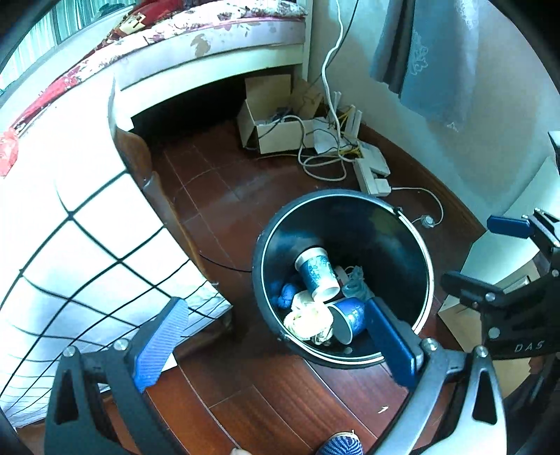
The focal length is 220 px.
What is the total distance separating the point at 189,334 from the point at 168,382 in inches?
9.97

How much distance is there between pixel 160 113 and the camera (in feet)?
2.407

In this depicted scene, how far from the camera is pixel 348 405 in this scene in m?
0.332

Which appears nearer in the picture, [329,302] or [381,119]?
[329,302]

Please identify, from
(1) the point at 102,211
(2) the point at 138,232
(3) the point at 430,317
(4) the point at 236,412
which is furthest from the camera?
(3) the point at 430,317

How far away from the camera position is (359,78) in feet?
1.881

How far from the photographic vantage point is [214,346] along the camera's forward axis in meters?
0.408

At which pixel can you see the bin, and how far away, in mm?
(403,223), 270 mm

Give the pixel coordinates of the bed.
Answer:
(70, 195)

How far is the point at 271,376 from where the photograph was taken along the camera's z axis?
37.7 centimetres

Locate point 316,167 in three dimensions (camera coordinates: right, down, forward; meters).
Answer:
(0.142, -0.232, 0.662)

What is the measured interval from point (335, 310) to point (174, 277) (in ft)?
0.945

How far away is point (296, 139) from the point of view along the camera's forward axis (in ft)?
2.170

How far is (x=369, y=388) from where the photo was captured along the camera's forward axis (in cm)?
34.7

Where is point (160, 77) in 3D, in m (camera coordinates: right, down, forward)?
(-0.323, -0.462, 0.420)

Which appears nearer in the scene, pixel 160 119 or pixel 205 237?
pixel 205 237

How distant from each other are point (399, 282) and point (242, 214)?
16.78 inches

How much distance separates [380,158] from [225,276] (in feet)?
2.111

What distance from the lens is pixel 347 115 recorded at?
25.24 inches
